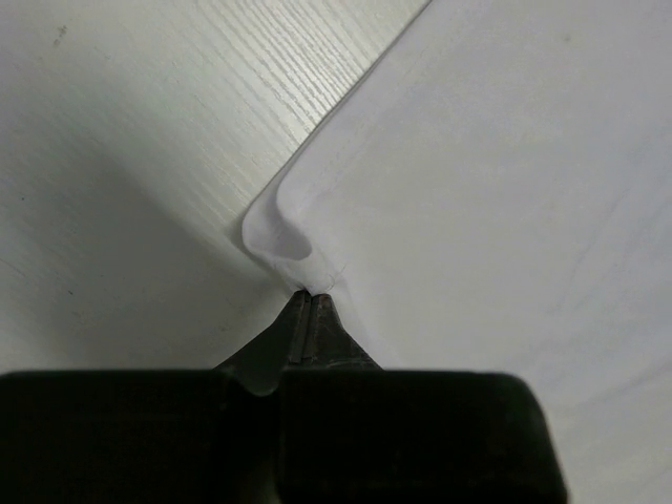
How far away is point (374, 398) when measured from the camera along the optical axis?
33 mm

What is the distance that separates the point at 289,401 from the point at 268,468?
0.029 meters

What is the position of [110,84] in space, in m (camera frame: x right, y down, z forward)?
(-0.072, -0.057, 0.136)

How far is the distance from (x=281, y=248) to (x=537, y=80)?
131 mm

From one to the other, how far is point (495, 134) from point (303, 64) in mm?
88

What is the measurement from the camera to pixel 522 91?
0.576 ft

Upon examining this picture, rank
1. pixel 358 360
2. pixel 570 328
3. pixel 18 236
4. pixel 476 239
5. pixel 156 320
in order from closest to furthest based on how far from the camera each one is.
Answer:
pixel 358 360, pixel 18 236, pixel 156 320, pixel 476 239, pixel 570 328

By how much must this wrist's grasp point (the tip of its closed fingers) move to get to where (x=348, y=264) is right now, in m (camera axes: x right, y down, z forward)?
(0.014, -0.013, 0.030)

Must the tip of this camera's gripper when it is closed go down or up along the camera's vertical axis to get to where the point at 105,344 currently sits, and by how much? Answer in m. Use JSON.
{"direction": "down", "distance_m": 0.019}

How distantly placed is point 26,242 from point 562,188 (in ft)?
0.745

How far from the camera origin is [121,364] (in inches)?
6.58

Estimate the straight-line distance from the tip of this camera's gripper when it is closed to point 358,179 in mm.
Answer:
55

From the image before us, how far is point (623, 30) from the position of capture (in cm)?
17.9

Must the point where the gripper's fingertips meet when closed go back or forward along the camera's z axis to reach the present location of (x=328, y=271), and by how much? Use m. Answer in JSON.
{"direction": "forward", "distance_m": 0.026}

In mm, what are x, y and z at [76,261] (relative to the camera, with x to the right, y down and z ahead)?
(-93, 2, 150)

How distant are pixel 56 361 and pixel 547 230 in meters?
0.226

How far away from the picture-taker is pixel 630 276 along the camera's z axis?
0.228 meters

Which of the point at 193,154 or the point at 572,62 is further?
the point at 572,62

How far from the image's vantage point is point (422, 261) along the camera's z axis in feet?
0.621

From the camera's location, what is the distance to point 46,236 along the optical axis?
145 millimetres

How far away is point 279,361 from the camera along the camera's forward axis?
0.084 meters

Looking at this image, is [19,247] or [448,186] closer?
[19,247]

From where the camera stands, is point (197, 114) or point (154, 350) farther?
point (154, 350)

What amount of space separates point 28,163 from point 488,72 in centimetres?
17.6

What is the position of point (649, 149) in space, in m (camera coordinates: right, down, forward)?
(0.160, -0.053, 0.203)

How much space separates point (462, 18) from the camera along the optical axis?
159 millimetres

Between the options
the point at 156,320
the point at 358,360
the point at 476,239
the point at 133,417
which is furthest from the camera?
the point at 476,239
